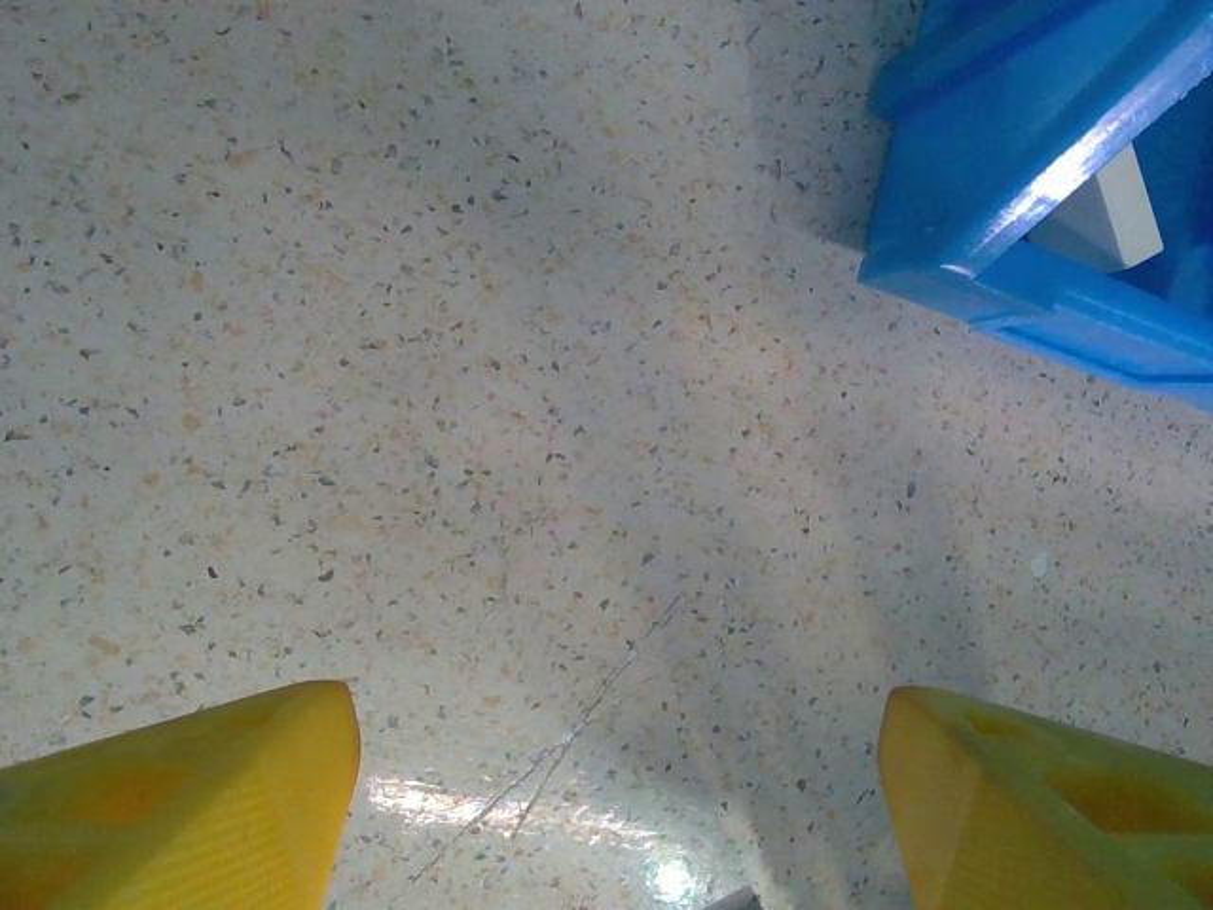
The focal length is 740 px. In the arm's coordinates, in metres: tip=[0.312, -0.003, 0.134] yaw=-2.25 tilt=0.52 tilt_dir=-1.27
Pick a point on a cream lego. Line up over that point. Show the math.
Cream lego: at (1119, 209)
Spot straight below the gripper: (489, 554)
Error right in the image: about 0.186 m
Error up in the image: about 0.101 m
Image right, in the arm's axes = (cos(yaw), sin(yaw)) = (cos(-2.25), sin(-2.25)) = (-0.628, -0.778)
Image up, in the arm's axes = (-sin(yaw), cos(yaw)) = (0.778, -0.628)
Move = error right * image right + error up * image up = 0.186 * (-0.628, -0.778) + 0.101 * (0.778, -0.628) = (-0.038, -0.208) m
Target = tip + move = (0.312, -0.003) + (-0.038, -0.208) = (0.274, -0.211) m
Distance to move = sqrt((-0.038)^2 + (-0.208)^2) = 0.211 m
Lined up before moving (within 0.02 m)? 0.211 >= 0.02, so no
